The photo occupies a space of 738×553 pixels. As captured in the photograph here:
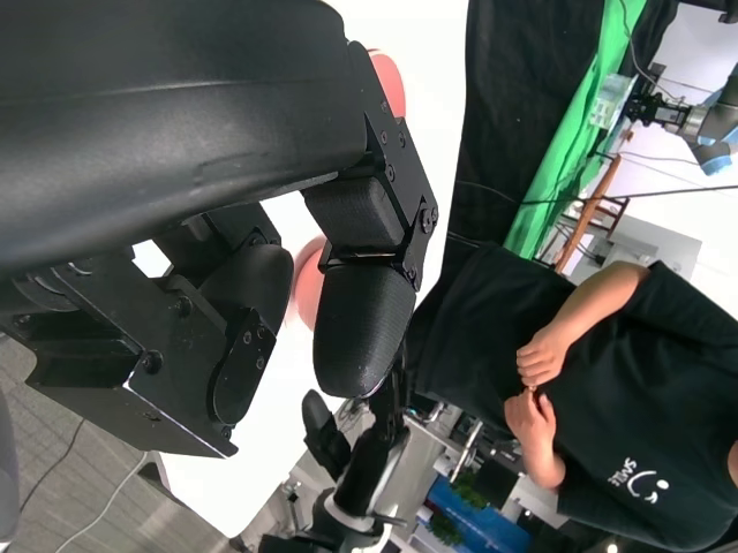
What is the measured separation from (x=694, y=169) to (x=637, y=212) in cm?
24.6

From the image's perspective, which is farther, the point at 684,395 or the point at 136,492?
the point at 136,492

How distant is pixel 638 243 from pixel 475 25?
0.994m

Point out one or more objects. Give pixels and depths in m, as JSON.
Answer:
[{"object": "black shirt", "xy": [600, 381], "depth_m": 0.829}]

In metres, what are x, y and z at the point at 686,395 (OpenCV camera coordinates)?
(0.534, 0.205, 0.776)

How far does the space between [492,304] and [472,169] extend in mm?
321

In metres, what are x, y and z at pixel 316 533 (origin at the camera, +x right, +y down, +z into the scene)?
(-0.051, 0.222, 0.390)

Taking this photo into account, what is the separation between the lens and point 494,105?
0.934 metres

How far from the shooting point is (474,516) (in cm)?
379.3

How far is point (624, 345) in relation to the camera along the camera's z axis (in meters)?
0.829

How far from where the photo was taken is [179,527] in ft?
5.278

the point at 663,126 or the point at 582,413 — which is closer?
the point at 582,413

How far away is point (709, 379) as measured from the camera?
2.531ft

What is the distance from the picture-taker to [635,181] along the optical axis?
70.90 inches

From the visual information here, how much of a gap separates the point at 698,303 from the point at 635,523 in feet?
1.374

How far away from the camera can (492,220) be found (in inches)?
44.30

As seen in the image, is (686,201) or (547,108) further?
(686,201)

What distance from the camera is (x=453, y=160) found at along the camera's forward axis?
28.56 inches
